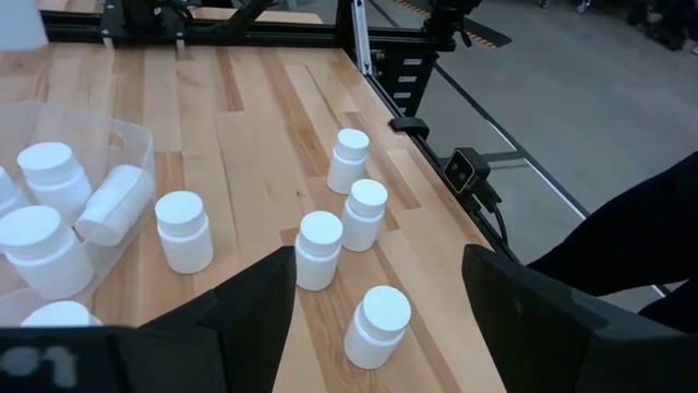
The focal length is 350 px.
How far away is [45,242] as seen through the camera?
0.240 m

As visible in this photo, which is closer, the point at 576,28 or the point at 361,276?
the point at 361,276

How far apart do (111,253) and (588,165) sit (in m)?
2.637

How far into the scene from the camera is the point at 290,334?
29.7 centimetres

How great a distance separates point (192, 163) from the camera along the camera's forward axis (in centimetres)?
41.9

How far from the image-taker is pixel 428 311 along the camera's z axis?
336 mm

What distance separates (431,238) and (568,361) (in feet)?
1.132

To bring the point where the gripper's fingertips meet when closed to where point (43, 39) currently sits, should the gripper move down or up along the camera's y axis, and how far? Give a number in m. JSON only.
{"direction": "up", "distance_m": 0.123}

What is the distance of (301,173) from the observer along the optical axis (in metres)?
0.442

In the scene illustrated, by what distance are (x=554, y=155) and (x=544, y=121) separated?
441 mm

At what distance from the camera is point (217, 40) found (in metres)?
0.647

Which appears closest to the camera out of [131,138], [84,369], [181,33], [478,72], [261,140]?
[84,369]

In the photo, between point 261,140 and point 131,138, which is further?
point 261,140

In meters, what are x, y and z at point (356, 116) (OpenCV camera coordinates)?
(0.007, -0.132, 0.558)

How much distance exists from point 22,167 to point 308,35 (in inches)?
22.43

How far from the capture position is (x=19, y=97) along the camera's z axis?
0.445 meters

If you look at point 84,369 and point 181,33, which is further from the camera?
point 181,33

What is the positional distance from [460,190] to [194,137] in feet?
1.139

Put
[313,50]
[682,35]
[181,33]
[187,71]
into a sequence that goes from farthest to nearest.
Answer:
[682,35], [313,50], [181,33], [187,71]

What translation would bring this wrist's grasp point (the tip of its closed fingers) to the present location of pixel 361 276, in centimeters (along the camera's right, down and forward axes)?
(0.0, 5.7, 24.1)

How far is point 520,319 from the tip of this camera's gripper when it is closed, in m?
0.043

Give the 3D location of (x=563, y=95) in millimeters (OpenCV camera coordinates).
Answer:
(1815, -895, 3001)

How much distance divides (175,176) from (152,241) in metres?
0.093

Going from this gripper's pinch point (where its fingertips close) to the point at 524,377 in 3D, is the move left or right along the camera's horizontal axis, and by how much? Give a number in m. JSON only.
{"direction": "right", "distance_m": 0.027}

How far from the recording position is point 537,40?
394.6cm

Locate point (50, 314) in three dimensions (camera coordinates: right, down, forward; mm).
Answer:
(-179, 68, 208)

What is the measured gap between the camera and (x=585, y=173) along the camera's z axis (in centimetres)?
219.4
